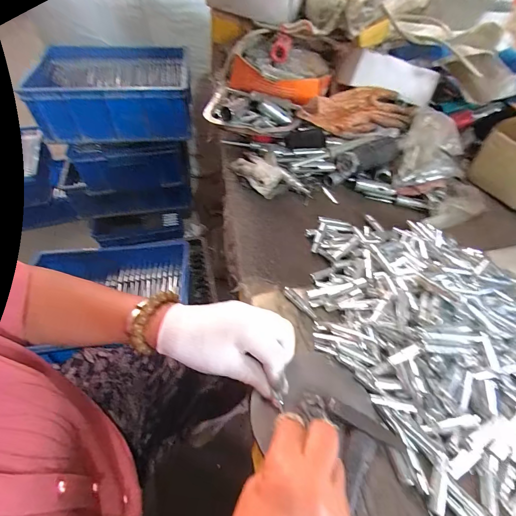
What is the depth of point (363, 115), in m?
0.551
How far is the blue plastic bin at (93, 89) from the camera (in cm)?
87.5
